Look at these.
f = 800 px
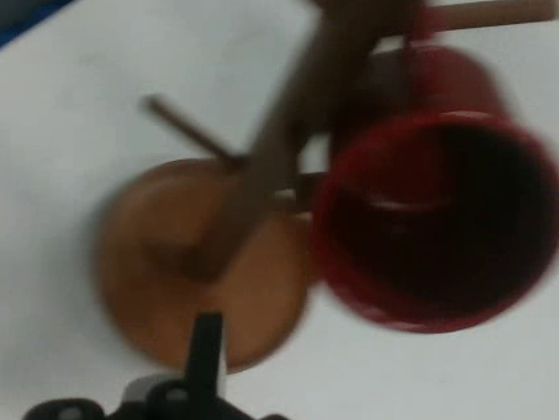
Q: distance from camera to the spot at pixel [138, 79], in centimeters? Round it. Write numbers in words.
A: fifty-nine centimetres
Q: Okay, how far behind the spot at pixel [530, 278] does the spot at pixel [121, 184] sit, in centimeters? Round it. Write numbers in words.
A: twenty-three centimetres
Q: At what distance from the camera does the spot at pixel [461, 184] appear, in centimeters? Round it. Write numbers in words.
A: thirty-seven centimetres
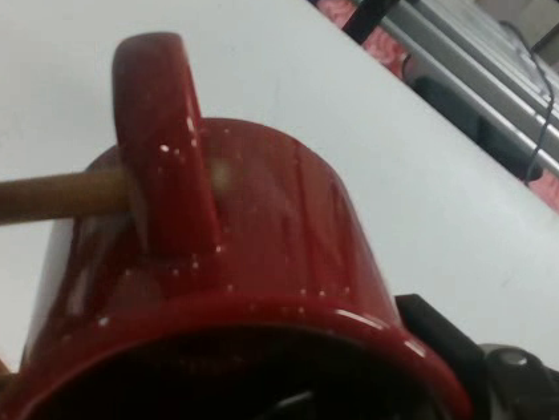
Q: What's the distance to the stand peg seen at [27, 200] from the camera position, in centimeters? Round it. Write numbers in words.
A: fourteen centimetres
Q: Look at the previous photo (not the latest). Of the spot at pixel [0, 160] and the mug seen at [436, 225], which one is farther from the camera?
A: the spot at pixel [0, 160]
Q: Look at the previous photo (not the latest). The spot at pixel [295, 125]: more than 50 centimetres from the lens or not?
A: no
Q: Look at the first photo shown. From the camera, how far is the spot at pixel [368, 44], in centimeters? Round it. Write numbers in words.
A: thirty centimetres
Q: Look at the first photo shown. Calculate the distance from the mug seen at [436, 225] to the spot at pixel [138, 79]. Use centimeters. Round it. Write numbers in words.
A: twenty-nine centimetres
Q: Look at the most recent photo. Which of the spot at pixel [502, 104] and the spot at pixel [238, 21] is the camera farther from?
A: the spot at pixel [502, 104]
